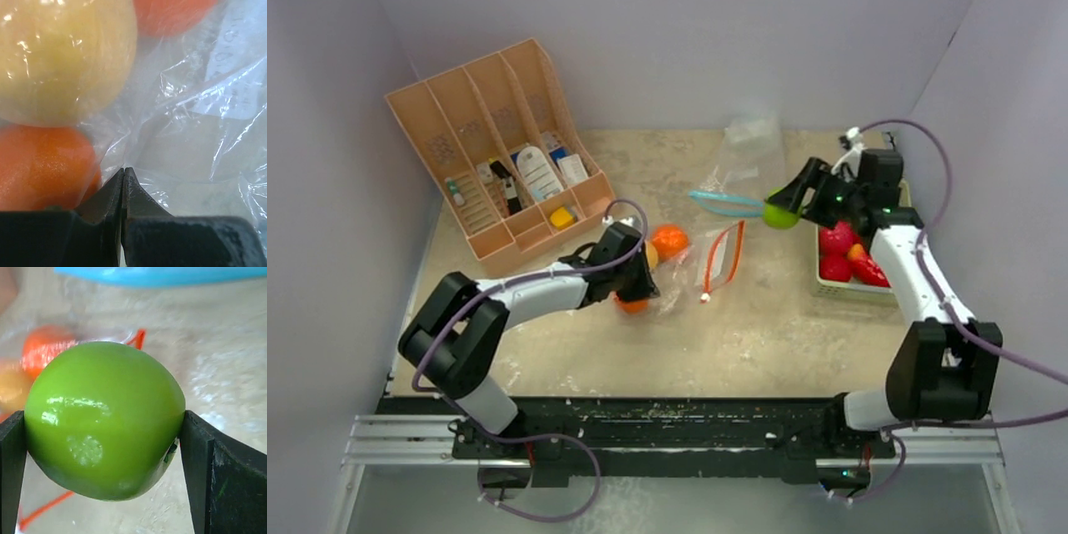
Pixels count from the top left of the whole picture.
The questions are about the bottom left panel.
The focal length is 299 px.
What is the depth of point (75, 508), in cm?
42.7
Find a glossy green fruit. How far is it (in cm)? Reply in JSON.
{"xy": [104, 419], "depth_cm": 11.4}
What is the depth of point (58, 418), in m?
0.117
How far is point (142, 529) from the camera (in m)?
0.360
